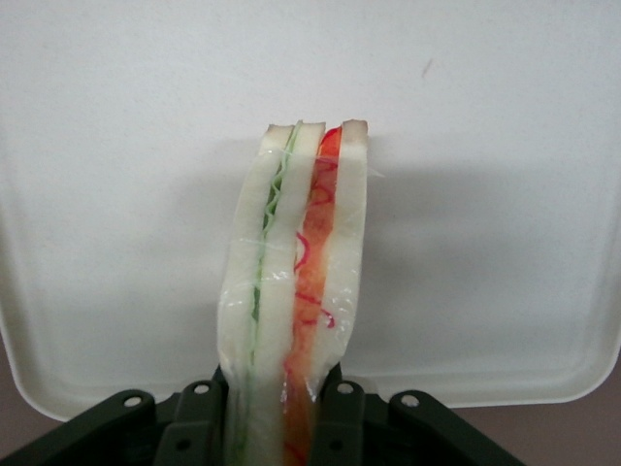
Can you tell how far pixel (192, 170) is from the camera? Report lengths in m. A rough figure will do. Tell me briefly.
Seen from the camera, pixel (192, 170) lies at a depth of 0.21 m.
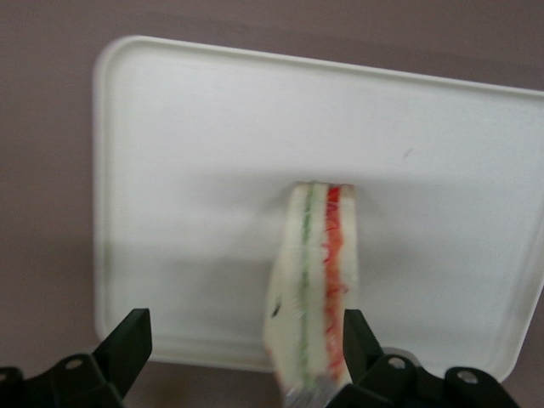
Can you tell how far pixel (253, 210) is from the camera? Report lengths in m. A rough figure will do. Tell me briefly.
Seen from the camera, pixel (253, 210) lies at a depth of 0.28 m.
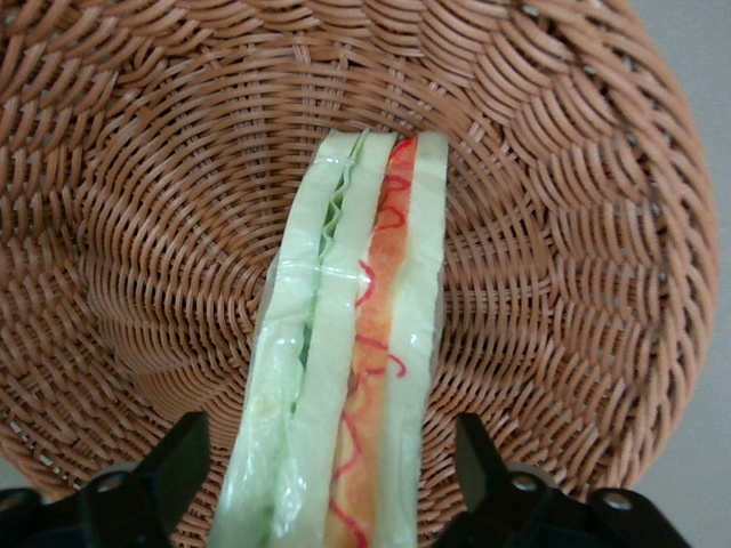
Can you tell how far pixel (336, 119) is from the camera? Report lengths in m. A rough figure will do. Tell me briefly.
Seen from the camera, pixel (336, 119) lies at a depth of 0.17 m.
